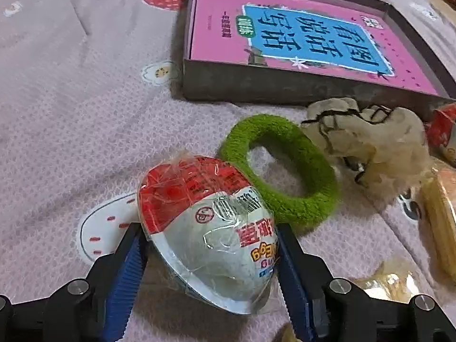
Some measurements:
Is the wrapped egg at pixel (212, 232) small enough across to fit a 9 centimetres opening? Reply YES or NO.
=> YES
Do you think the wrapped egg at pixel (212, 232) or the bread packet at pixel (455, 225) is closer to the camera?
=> wrapped egg
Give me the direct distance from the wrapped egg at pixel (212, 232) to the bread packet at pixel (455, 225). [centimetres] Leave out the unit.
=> 16.0
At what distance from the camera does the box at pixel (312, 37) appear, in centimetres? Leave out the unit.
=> 30.0
